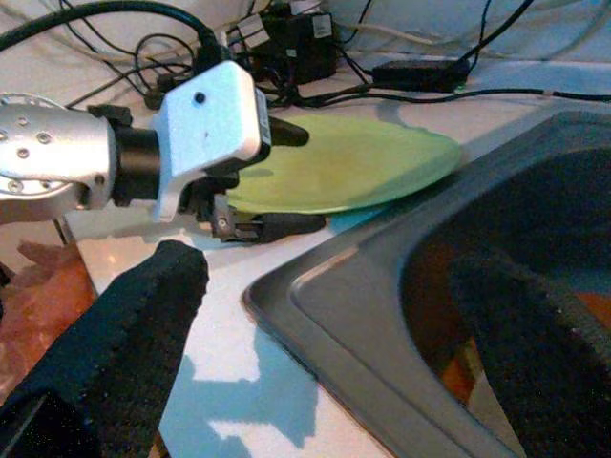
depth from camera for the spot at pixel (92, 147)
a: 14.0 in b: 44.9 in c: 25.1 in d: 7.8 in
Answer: d
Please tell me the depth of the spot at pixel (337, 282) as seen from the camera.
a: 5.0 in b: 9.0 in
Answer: b
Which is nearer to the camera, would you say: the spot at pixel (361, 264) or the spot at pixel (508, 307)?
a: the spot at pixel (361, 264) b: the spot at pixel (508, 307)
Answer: b
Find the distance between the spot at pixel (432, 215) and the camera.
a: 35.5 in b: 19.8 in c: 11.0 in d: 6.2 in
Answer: c
